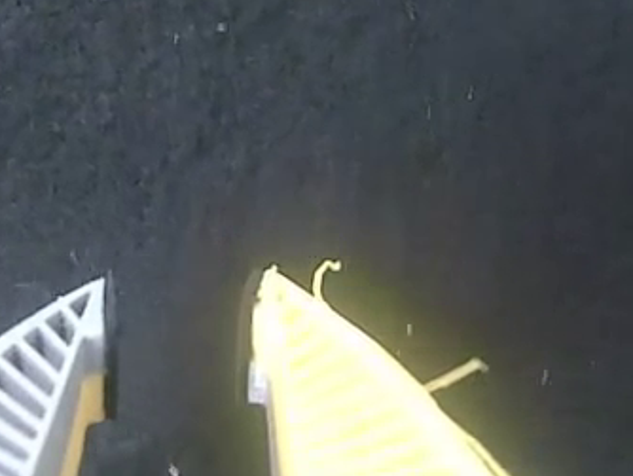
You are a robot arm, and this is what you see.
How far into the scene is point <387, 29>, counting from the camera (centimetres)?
Point <387, 29> sits 19.2 cm from the camera.
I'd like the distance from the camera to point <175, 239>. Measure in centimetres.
The depth of point <175, 239> is 17.1 cm.
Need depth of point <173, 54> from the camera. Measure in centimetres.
The distance from the camera to point <173, 54> is 18.3 cm.
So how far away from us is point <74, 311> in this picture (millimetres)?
Point <74, 311> lies at roughly 124 mm from the camera.
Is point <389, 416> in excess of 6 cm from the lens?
yes
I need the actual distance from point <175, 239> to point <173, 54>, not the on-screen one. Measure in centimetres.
Between point <175, 239> and point <173, 54>, the distance is 4.2 cm.
